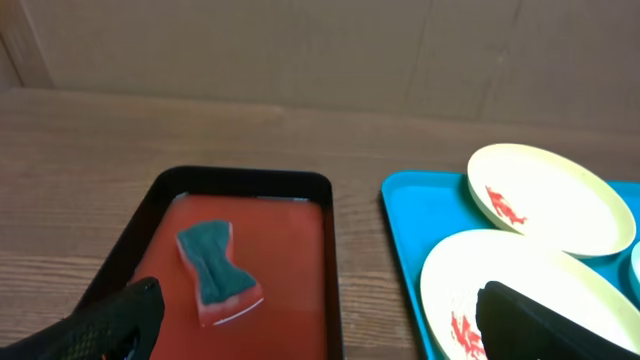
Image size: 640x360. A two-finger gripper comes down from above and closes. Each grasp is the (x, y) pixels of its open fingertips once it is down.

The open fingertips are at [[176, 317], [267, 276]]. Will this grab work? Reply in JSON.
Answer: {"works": true}

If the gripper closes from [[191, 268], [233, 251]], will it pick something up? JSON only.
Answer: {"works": false, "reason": "too_narrow"}

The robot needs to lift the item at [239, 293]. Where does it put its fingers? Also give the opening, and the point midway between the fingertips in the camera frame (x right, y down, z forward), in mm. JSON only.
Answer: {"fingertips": [[178, 287], [247, 260]], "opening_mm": 63, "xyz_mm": [-95, 83, 292]}

